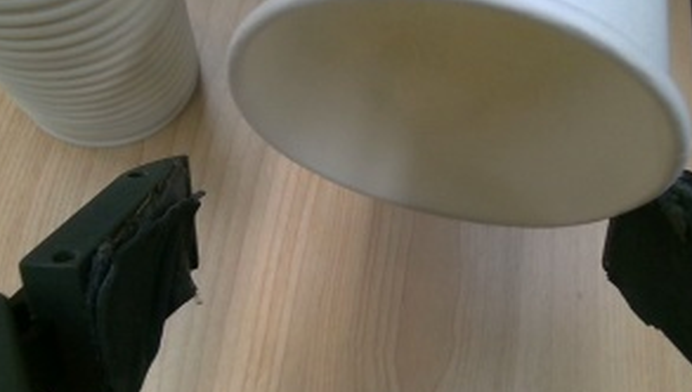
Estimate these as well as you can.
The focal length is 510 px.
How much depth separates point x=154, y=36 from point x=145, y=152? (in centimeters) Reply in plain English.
4.2 cm farther.
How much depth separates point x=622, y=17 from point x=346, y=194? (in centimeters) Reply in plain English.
15.5 cm farther.
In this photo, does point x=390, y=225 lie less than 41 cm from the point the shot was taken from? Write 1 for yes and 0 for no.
1
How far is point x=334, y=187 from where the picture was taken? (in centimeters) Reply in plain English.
It's 21.0 cm away.
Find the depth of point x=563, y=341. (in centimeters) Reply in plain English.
Its depth is about 20.4 cm.
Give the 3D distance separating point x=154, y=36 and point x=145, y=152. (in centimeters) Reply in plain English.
Estimated: 5.7 cm.
